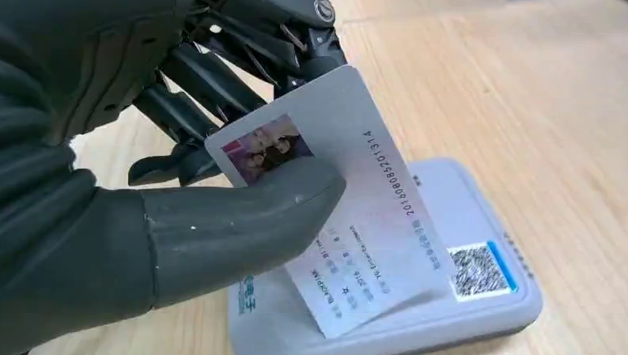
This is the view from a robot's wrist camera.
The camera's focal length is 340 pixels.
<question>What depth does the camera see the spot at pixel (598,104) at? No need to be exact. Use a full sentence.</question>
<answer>The distance between the lens and the spot at pixel (598,104) is 9in.</answer>
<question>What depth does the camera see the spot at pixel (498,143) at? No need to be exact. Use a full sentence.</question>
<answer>The distance between the lens and the spot at pixel (498,143) is 8in.</answer>
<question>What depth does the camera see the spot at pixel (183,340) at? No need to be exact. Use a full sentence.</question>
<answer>The distance between the lens and the spot at pixel (183,340) is 6in.</answer>
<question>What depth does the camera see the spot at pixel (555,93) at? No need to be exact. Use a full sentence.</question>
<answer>The distance between the lens and the spot at pixel (555,93) is 9in.</answer>
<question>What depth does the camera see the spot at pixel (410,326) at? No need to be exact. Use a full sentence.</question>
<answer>The distance between the lens and the spot at pixel (410,326) is 5in.</answer>
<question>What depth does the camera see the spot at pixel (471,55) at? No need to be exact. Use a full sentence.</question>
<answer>The distance between the lens and the spot at pixel (471,55) is 11in.</answer>
